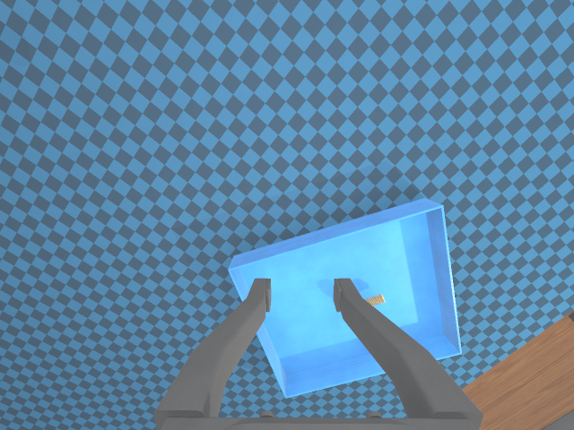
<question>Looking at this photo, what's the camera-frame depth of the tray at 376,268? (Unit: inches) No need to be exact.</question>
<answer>About 12 in.</answer>
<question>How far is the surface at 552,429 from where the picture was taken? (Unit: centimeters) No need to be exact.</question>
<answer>Estimated at 155 cm.</answer>
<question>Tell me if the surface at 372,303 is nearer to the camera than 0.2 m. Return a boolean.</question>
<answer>false</answer>
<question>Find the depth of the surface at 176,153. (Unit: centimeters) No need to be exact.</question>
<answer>I'd say 26 cm.</answer>
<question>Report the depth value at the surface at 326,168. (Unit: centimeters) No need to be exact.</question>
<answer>27 cm.</answer>
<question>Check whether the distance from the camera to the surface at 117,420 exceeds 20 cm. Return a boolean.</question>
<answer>true</answer>
